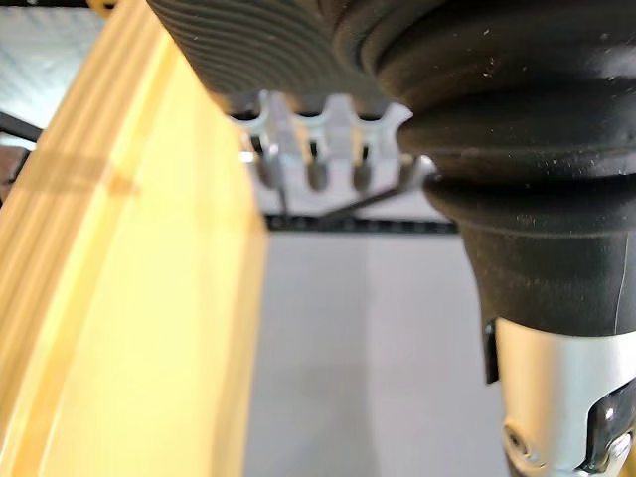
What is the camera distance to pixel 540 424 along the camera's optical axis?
0.212 feet

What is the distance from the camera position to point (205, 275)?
32.4 cm

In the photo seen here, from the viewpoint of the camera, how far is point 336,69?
81 mm

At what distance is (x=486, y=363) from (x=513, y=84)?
6.1cm

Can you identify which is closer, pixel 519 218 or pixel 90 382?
pixel 519 218

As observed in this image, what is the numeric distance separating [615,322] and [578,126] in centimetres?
3.7

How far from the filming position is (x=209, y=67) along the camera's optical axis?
83 millimetres

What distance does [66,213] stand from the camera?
0.17m

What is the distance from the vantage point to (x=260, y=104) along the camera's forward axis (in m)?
0.11

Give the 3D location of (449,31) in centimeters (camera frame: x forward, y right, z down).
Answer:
(4.9, 2.0, -3.5)

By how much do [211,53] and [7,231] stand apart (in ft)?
0.58

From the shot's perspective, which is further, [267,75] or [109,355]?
[109,355]

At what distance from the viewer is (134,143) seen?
19.6 centimetres

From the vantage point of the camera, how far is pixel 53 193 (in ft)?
0.57

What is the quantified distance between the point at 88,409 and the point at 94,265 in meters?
0.07

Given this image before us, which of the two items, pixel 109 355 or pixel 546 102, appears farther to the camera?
pixel 109 355

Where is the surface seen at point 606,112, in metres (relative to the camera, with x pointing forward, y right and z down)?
(0.043, 0.040, -0.019)

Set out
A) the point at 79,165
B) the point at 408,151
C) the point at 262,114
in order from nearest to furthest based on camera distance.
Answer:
the point at 408,151 → the point at 262,114 → the point at 79,165

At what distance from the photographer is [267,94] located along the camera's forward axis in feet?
0.34

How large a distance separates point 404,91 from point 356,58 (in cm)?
1.4

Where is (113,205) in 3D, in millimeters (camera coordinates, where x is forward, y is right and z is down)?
(178, -125, -25)

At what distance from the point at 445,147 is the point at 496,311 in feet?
0.12

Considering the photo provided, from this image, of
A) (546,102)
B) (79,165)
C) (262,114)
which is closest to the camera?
(546,102)
